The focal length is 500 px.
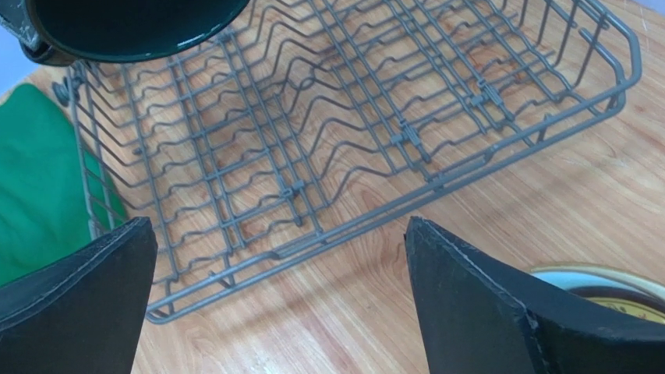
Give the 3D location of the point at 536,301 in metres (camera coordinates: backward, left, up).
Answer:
(-0.088, -0.034, -0.019)

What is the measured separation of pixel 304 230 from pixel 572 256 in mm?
223

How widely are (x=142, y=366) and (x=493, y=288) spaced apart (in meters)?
0.426

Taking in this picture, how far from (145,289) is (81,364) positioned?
44mm

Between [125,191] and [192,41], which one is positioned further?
[125,191]

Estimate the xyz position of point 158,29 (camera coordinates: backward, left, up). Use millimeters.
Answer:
(-214, 77, 70)

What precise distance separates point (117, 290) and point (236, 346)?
0.344 m

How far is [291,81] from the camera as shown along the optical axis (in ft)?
1.803

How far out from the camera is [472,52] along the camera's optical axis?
523mm

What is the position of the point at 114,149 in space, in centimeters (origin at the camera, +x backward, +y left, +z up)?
(-55.4, 25.1, 4.4)

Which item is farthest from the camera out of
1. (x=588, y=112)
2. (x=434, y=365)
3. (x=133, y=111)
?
(x=133, y=111)

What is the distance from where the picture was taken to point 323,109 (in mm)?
528

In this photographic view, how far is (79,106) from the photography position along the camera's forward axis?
0.533 meters

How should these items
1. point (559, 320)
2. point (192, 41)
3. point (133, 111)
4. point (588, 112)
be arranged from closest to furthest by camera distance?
point (559, 320) → point (192, 41) → point (588, 112) → point (133, 111)

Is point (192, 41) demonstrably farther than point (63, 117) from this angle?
No

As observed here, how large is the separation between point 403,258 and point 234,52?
1.036 feet

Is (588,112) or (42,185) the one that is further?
(42,185)

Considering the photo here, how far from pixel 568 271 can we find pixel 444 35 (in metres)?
0.271

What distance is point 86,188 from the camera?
1.623ft

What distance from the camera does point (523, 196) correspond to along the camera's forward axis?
1.477 feet

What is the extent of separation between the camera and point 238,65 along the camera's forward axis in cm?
57.6

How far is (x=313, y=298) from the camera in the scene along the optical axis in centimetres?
44.3

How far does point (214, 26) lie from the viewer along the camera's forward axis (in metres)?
0.214
